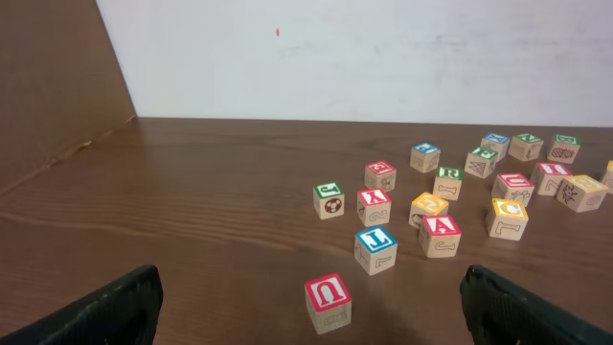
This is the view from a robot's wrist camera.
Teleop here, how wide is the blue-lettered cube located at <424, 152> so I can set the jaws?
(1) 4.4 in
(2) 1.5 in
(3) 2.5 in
2

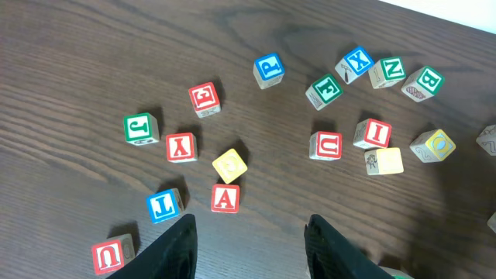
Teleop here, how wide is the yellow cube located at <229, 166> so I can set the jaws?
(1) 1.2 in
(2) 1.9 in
1

